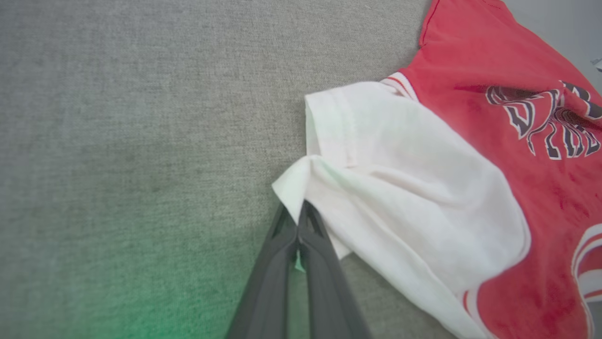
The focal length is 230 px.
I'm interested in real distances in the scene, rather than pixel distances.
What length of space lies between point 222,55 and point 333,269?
0.383 ft

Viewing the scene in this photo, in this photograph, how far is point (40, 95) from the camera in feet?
0.305

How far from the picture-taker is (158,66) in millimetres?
111

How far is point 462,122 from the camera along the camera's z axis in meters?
0.153

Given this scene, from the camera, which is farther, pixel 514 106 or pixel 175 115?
pixel 514 106

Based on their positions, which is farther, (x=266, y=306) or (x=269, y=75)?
(x=269, y=75)

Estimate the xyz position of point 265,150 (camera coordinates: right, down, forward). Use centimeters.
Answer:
(-1.6, -0.9, 10.7)

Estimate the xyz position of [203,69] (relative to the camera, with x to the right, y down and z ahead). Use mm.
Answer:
(-49, -50, 115)

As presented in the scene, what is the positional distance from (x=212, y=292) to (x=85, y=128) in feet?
0.277

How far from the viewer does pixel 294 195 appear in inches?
3.37

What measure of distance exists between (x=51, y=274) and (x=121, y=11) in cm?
13.2

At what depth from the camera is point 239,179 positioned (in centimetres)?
10.0

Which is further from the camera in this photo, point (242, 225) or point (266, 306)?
point (242, 225)

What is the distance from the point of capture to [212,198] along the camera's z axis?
0.312ft

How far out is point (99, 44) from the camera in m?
0.109

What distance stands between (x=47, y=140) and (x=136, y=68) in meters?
0.047

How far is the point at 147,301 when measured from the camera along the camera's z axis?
0.262 feet
